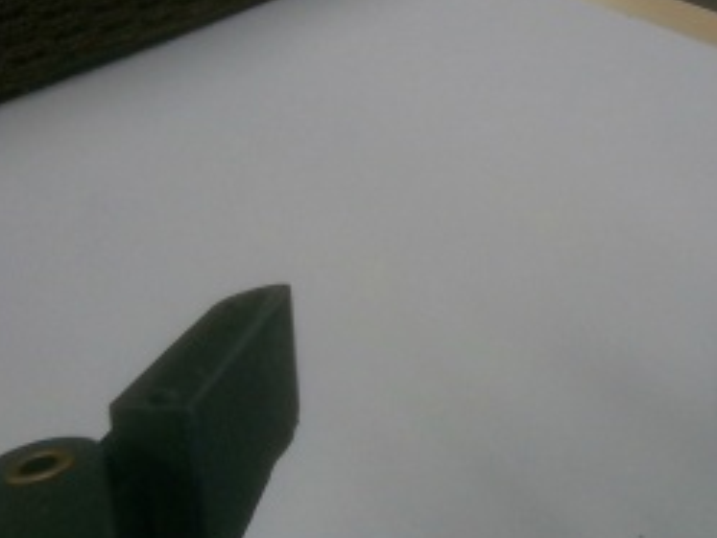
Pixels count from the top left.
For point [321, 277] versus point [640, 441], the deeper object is point [321, 277].
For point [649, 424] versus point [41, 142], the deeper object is point [41, 142].
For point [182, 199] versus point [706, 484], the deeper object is point [182, 199].
